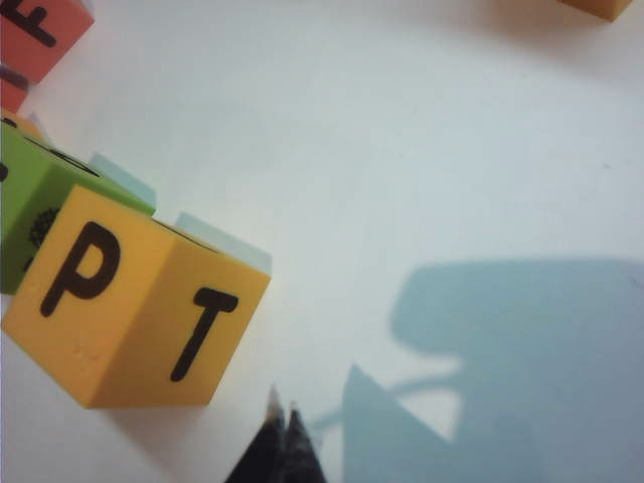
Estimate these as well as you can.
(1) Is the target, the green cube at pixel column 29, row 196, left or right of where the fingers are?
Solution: Left!
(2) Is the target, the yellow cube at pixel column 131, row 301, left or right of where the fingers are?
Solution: Left!
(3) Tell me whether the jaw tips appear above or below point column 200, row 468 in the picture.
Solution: The jaw tips appear above point column 200, row 468 in the picture.
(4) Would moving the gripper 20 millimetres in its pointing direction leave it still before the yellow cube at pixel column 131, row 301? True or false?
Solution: True
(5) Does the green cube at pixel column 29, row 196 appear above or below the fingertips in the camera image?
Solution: The green cube at pixel column 29, row 196 appears above the fingertips in the camera image.
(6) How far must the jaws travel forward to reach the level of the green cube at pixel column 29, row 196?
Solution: About 3.1 inches along the axis.
